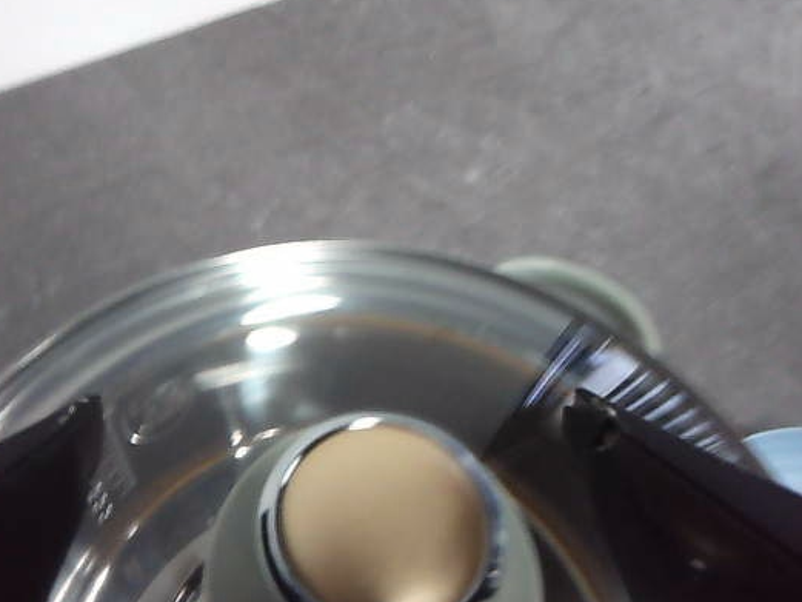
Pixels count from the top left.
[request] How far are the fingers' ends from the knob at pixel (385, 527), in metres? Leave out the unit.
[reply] 0.023
